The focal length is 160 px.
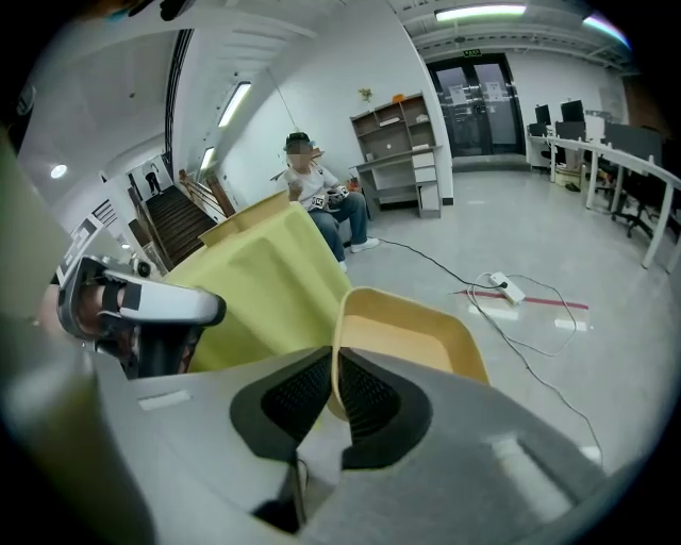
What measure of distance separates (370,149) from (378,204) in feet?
2.366

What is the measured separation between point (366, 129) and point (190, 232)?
140.99 inches

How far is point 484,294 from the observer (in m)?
0.685

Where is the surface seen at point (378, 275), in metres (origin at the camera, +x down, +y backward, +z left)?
(0.050, -1.145, -0.294)

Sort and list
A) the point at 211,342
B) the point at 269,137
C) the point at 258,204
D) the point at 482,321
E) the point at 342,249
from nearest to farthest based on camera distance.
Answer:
1. the point at 211,342
2. the point at 258,204
3. the point at 482,321
4. the point at 342,249
5. the point at 269,137

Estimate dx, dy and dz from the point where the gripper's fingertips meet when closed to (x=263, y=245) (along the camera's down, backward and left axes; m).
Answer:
(-0.090, -0.137, 0.112)

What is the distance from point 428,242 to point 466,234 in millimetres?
340

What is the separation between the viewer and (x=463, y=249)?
1.005 m

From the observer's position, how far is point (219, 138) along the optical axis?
282.4cm

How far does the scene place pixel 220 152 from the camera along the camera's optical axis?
3.309 metres

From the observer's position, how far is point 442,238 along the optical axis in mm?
1196

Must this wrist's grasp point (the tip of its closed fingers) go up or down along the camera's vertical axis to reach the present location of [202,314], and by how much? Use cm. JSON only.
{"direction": "up", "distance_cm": 2.1}

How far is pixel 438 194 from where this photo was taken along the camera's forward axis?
1.352 meters

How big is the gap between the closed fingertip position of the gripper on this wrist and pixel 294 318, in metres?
0.198

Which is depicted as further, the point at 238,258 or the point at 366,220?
the point at 366,220

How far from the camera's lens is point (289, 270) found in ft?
0.908

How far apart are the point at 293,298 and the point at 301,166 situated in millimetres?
1091

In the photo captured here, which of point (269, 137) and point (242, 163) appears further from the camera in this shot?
point (242, 163)

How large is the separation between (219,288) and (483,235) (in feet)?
5.261

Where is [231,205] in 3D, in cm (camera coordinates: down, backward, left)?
(-102.2, -226.3, 174.2)

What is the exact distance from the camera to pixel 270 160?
8.782ft

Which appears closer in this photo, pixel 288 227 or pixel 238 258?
pixel 238 258

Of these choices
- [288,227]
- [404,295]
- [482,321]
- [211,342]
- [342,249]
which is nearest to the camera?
[211,342]

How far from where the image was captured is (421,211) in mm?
1565

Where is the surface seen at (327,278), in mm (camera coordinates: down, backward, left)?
(24, -378, 25)

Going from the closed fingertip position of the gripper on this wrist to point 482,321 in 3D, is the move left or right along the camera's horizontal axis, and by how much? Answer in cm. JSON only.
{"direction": "right", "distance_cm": 69.6}

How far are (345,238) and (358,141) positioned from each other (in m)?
1.240
